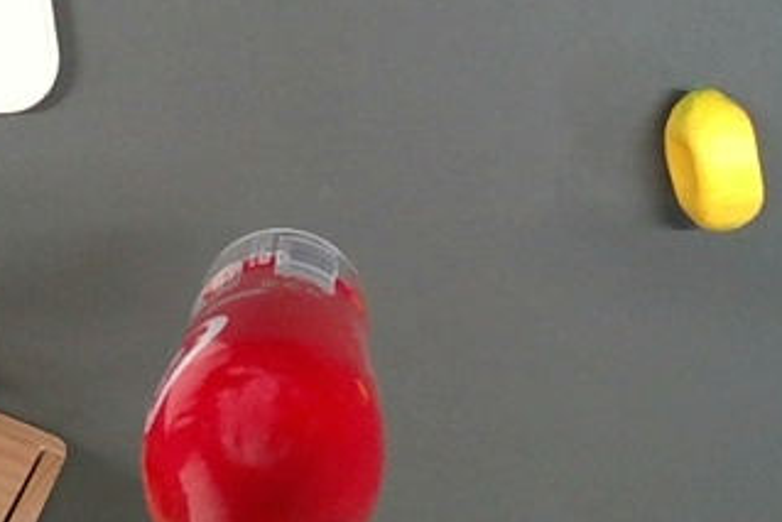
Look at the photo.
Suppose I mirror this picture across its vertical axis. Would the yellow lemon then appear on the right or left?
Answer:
left
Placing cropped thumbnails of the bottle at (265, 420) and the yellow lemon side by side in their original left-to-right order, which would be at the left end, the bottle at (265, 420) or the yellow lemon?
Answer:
the bottle
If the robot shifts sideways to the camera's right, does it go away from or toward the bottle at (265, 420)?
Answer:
away from
